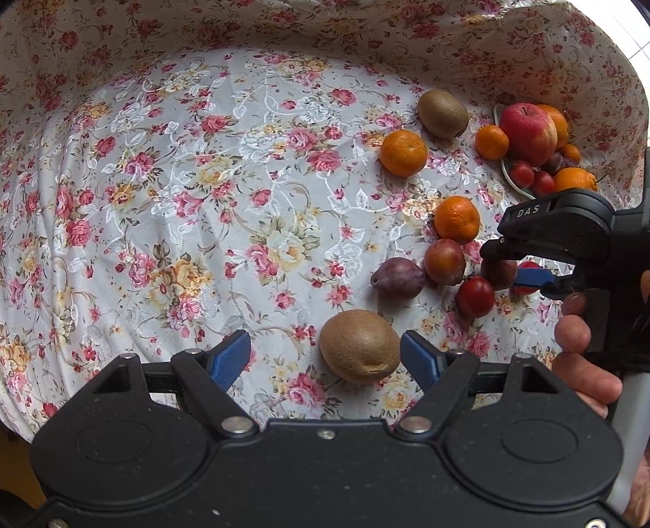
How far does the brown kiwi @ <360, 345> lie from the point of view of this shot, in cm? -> The depth is 18.4 centimeters.
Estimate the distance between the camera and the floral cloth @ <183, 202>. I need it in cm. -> About 21.9 centimeters from the camera.
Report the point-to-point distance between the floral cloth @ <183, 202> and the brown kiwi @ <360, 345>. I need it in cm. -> Roughly 17.2 centimeters in a straight line.
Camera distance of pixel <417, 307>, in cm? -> Its depth is about 24.3 centimeters.
